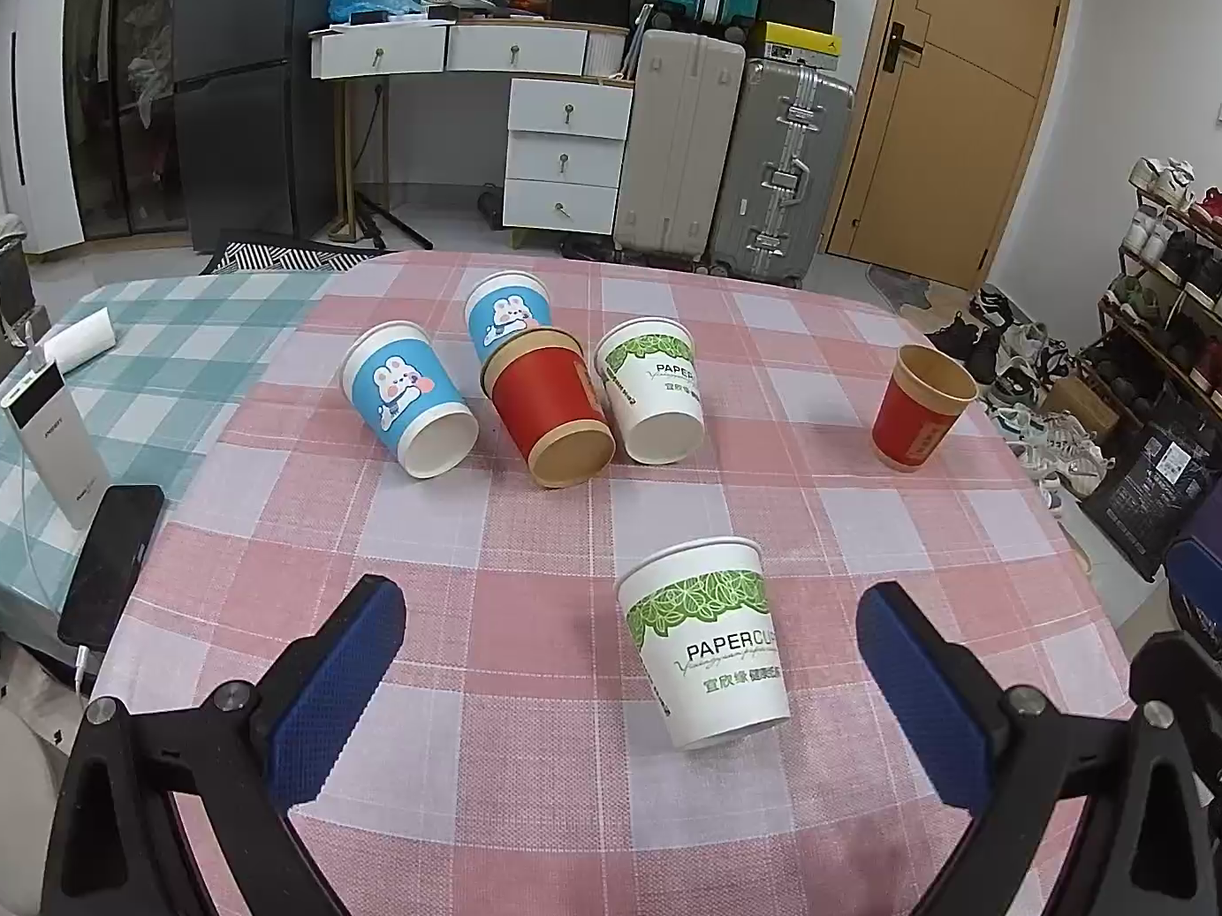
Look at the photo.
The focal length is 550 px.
Prompt: Can u tell how long the red cup at (538, 386) is
Tell me briefly.
Response: Roughly 10.3 cm at its longest.

Prompt: Which one is deeper in the image, the white green-leaf cup at (695, 609) or the red cup at (538, 386)? Answer in a sentence.
Response: The more distant is the red cup.

Prompt: In this picture, how far from the camera is the adjoining teal checked cloth at (200, 366)? Answer in a sentence.
Response: The depth is 50.4 cm.

Prompt: width of the red cup at (538, 386)? Tell me briefly.
Response: Approximately 5.9 cm.

